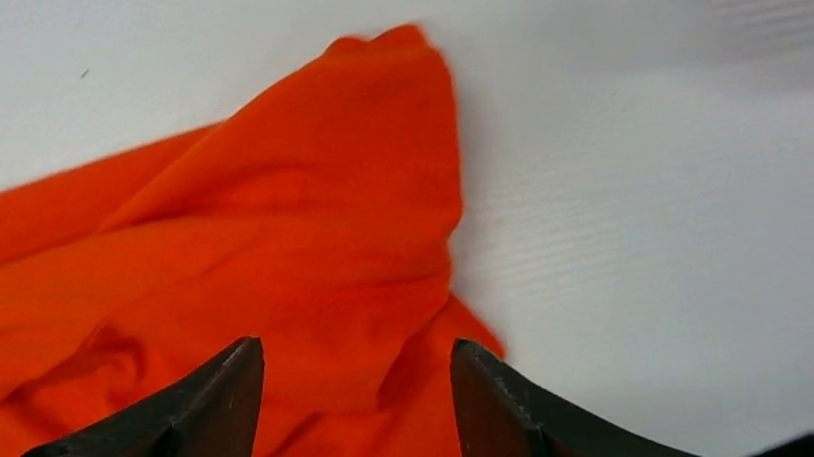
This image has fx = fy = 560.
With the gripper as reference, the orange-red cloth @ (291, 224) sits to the left.
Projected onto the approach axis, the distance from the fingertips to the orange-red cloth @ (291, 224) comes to 0.086 metres.
